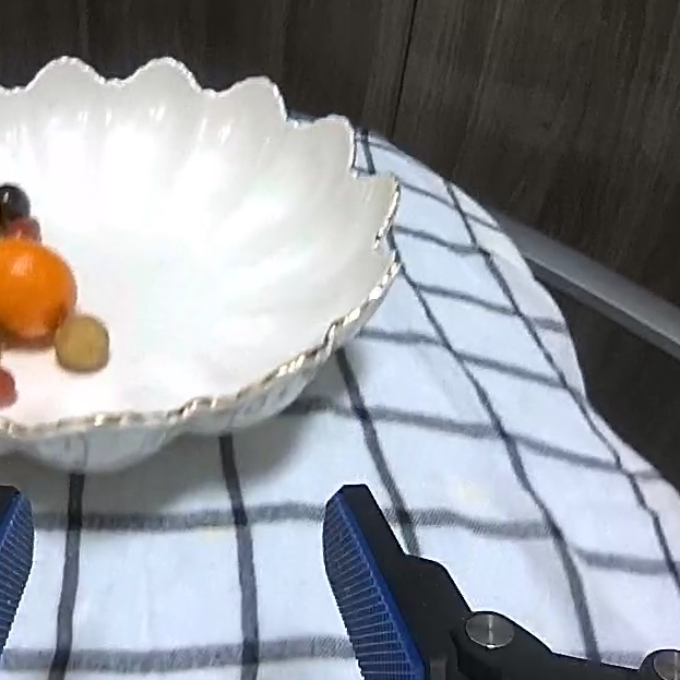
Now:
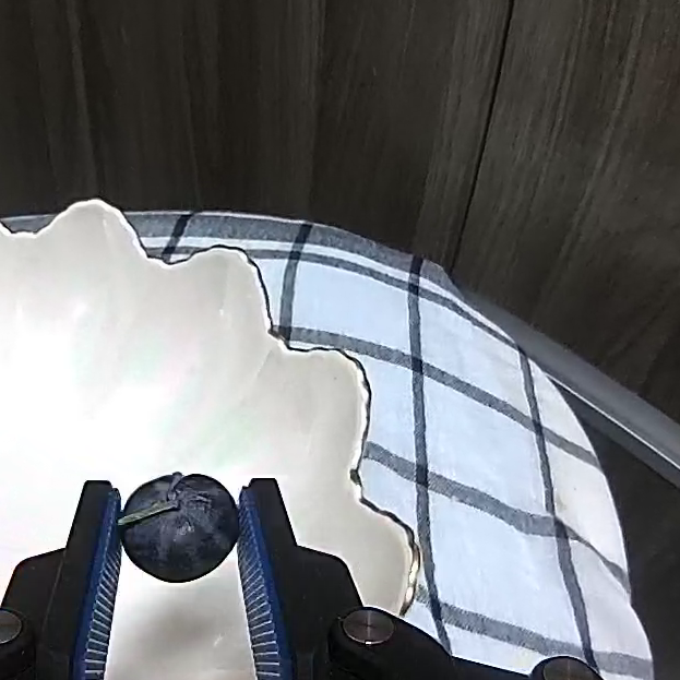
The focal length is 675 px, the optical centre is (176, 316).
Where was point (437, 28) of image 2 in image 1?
out of view
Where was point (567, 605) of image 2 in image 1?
[490, 295]
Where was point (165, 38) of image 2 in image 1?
[162, 4]
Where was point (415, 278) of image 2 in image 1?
[361, 143]
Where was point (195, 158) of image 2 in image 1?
hidden
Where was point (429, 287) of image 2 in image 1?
[372, 147]
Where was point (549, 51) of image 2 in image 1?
out of view
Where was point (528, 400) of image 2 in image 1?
[446, 204]
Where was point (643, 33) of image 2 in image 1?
out of view
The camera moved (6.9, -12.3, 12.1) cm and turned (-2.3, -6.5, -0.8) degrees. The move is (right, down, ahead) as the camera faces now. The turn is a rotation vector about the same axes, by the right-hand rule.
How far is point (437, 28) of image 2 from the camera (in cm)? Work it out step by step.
Match in image 1: out of view, so can't triangulate
Estimated depth: about 31.4 cm
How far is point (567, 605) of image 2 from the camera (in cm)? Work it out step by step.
Match in image 1: (490, 295)
Lens distortion: too large to triangulate
Estimated depth: about 19.2 cm
